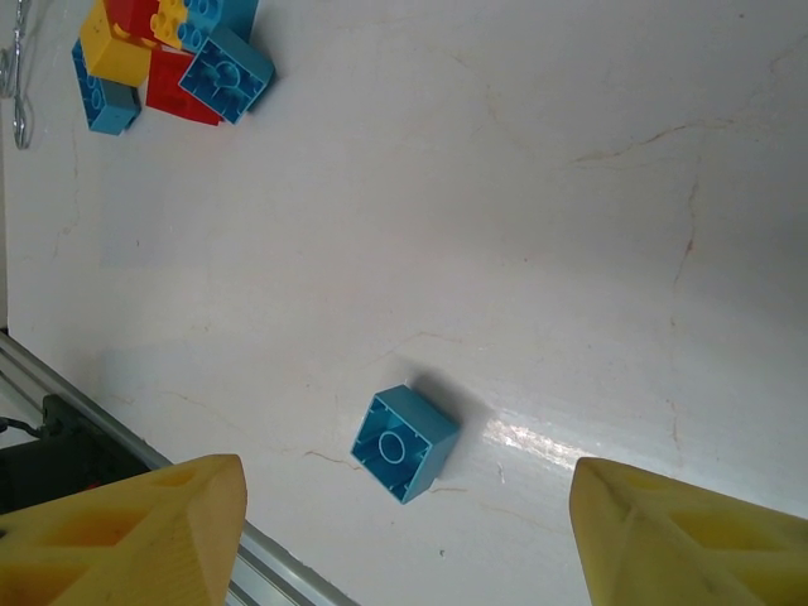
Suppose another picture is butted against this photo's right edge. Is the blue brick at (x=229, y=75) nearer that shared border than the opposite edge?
no
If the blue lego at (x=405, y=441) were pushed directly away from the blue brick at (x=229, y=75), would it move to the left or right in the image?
right
